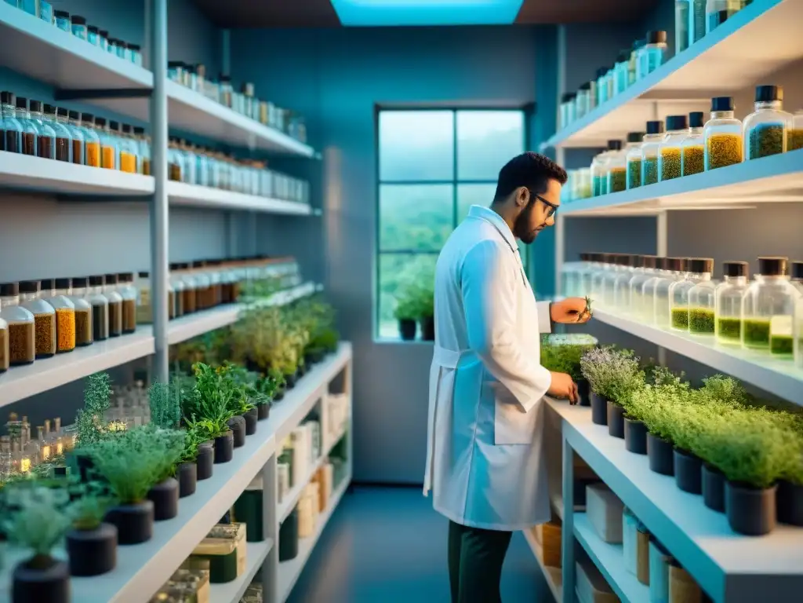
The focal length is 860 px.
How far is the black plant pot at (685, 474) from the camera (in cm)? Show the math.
Edge pixels: (687, 451), (686, 492)
True size ≈ 9.3 cm
Size in pixels = √((687 - 686)² + (492 - 451)²) = 41 px
Depth = focal length · true size / size in pixels = 860 · 9.3 / 41 = 195.1 cm
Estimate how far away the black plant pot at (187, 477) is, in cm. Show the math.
Edge pixels: (186, 461), (187, 496)
True size ≈ 8.6 cm
Size in pixels = √((187 - 186)² + (496 - 461)²) = 35 px
Depth = focal length · true size / size in pixels = 860 · 8.6 / 35 = 211.3 cm
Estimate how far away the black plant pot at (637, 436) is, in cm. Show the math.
Edge pixels: (635, 419), (635, 453)
True size ≈ 9.4 cm
Size in pixels = 453 - 419 = 34 px
Depth = focal length · true size / size in pixels = 860 · 9.4 / 34 = 237.8 cm
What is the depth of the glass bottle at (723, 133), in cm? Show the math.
Edge pixels: (721, 96), (723, 167)
True size ≈ 17.4 cm
Size in pixels = √((723 - 721)² + (167 - 96)²) = 71 px
Depth = focal length · true size / size in pixels = 860 · 17.4 / 71 = 210.8 cm
